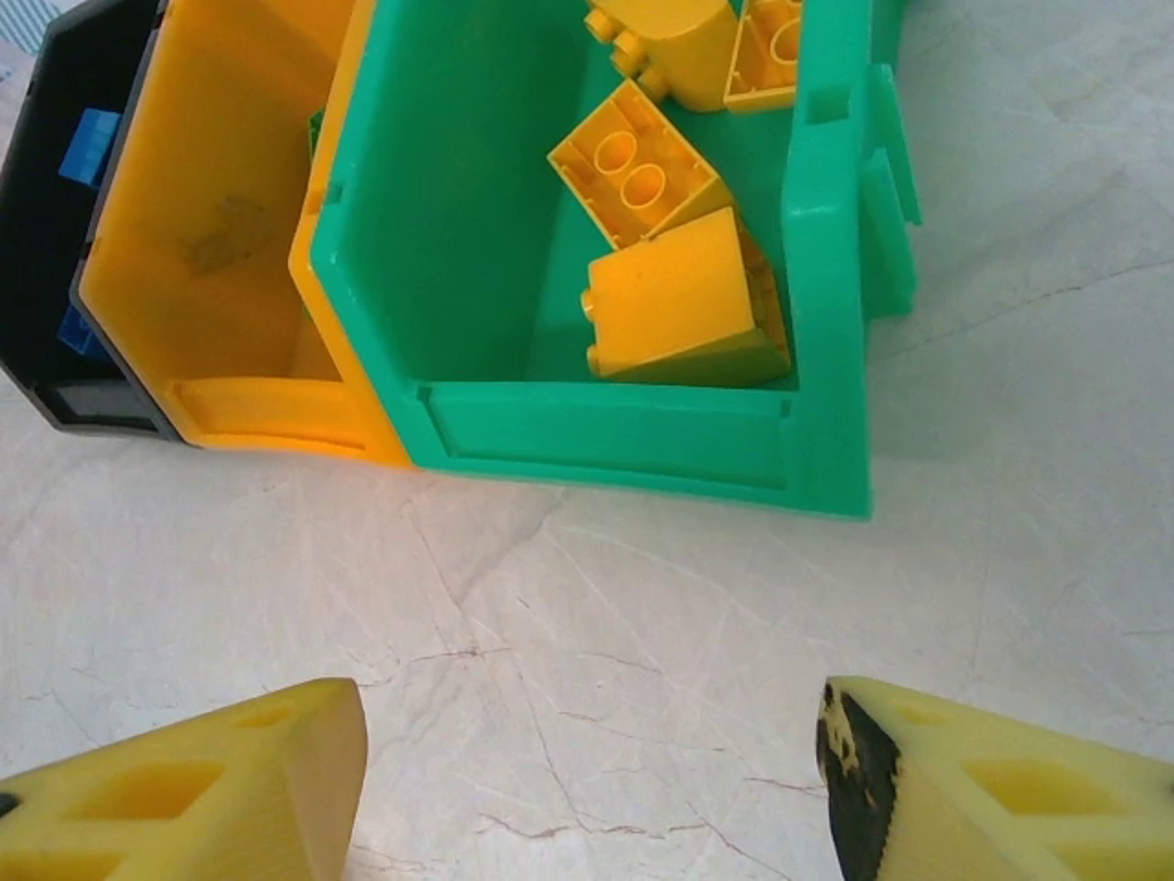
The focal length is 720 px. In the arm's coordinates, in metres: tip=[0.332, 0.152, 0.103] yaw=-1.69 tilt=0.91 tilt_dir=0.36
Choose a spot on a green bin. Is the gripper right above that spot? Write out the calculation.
Green bin: pixel (606, 450)
Going straight down, the gripper lands at: (789, 696)
Offset right in the picture: about -0.026 m
Offset up in the picture: about 0.053 m
Picture right, in the arm's axes = (cos(yaw), sin(yaw)) = (cos(-1.69), sin(-1.69)) = (-0.119, -0.993)
Picture up, in the arm's axes = (-sin(yaw), cos(yaw)) = (0.993, -0.119)
Move = offset right * picture right + offset up * picture up = -0.026 * (-0.119, -0.993) + 0.053 * (0.993, -0.119) = (0.056, 0.020) m
Goal = tip + move = (0.332, 0.152) + (0.056, 0.020) = (0.388, 0.172) m
Distance to move = sqrt(0.056^2 + 0.020^2) = 0.059 m
Lined up (within 0.02 m)? 0.059 >= 0.02, so no
